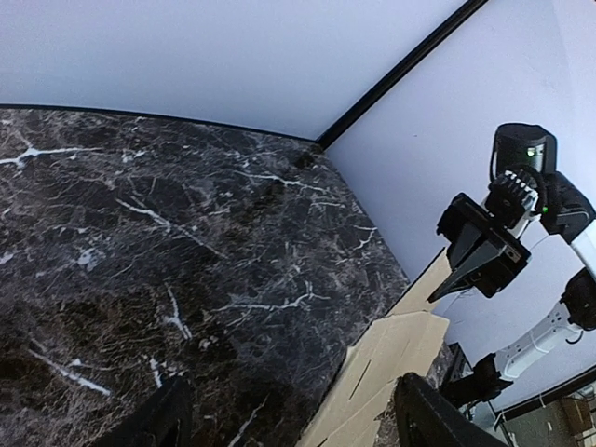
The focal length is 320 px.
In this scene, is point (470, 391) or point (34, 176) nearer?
point (34, 176)

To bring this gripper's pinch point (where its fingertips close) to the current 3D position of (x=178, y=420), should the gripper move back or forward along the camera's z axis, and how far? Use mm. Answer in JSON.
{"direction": "back", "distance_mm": 19}

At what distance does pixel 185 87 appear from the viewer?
51.7cm

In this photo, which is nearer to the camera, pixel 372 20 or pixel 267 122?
pixel 372 20

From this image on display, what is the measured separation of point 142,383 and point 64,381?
76 mm

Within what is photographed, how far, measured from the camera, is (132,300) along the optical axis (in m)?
0.30

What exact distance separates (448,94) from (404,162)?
233mm

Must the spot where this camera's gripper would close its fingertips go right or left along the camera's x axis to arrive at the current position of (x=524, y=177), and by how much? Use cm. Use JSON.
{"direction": "right", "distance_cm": 18.3}

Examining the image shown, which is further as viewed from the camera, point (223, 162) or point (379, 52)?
point (379, 52)

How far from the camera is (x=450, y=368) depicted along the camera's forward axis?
68.0 cm

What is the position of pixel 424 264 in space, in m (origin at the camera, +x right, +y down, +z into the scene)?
(0.376, 0.112, 0.839)

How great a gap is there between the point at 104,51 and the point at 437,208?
82.7cm

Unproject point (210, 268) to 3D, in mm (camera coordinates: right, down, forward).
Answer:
(-102, 57, 402)

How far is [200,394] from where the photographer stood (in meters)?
0.29

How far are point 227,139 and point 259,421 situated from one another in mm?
495

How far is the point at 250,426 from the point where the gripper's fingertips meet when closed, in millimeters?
272

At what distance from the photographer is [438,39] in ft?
2.37

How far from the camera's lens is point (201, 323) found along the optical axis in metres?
0.34

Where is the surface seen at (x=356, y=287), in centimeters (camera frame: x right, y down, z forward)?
(12.8, 12.1, 60.1)

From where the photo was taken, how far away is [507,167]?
275 mm

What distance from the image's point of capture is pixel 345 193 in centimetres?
83.2

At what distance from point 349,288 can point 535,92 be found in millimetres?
687

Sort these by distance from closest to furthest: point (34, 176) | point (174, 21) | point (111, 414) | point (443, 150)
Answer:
point (111, 414), point (34, 176), point (174, 21), point (443, 150)

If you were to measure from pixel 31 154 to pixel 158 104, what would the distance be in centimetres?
26.8

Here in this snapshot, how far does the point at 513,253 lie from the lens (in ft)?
0.83

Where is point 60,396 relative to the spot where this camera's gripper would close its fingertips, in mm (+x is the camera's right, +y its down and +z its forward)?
(-201, 94, 106)

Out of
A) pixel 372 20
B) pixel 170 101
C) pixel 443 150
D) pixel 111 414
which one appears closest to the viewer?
pixel 111 414
